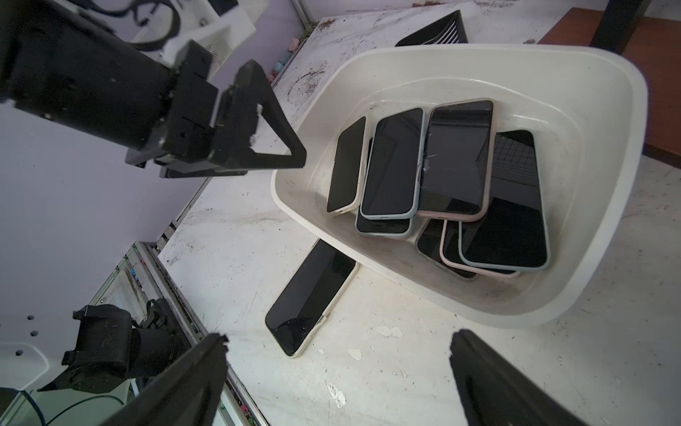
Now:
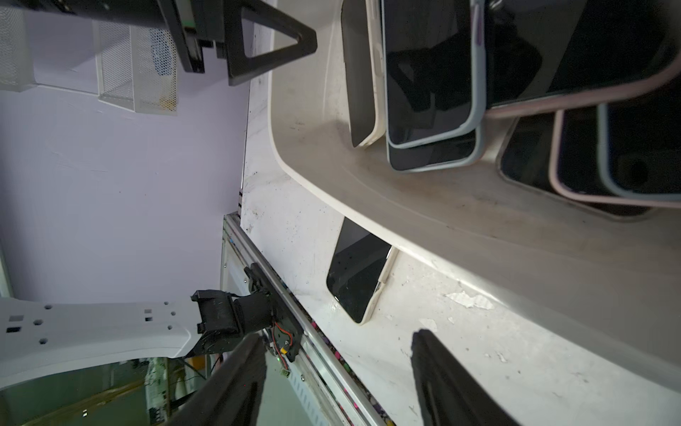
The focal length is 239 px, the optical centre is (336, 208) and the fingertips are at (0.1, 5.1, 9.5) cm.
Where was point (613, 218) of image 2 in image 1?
[462, 280]
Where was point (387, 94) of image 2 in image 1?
[365, 188]
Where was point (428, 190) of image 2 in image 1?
[374, 251]
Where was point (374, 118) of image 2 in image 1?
[354, 196]
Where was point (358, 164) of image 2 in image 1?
[326, 224]
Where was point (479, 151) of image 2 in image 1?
[409, 232]
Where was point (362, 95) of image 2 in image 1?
[345, 183]
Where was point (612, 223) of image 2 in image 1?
[462, 282]
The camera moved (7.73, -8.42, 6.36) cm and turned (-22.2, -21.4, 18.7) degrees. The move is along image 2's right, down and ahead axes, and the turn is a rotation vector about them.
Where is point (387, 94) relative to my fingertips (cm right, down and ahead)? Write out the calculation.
In image 1: (365, 188)
Lens distortion: small
With the camera's turn undone = (365, 188) rotated by (22.2, 21.4, -18.7) degrees = (447, 49)
Parallax in x = 447 - 387 = 60 px
Pixels from centre = 447 - 336 = 111 px
Depth = (focal length * move right - pixels from centre * move ahead) / parallax = (239 * 7.73 - 111 * 6.36) / 60 = (1847.47 - 705.96) / 60 = 1141.51 / 60 = 19.0 cm
Right of the camera ~ 4.1 cm
Down from the camera ~ -8.4 cm
Offset = (right, down, depth) - fingertips = (4.1, -8.4, 19.0) - (0.1, 5.1, 9.5) = (4.0, -13.5, 9.5) cm
Between the fingers? no
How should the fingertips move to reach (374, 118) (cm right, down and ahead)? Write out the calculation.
In image 1: (354, 196)
Lens distortion: small
With the camera's turn undone = (354, 196) rotated by (22.2, 21.4, -18.7) degrees = (435, 66)
Parallax in x = 435 - 374 = 61 px
Pixels from centre = 435 - 336 = 99 px
Depth = (focal length * move right - pixels from centre * move ahead) / parallax = (239 * 7.73 - 99 * 6.36) / 61 = (1847.47 - 629.64) / 61 = 1217.83 / 61 = 20.0 cm
Right of the camera ~ 3.2 cm
Down from the camera ~ -7.0 cm
Offset = (right, down, depth) - fingertips = (3.2, -7.0, 20.0) - (0.1, 5.1, 9.5) = (3.1, -12.1, 10.5) cm
Between the fingers? no
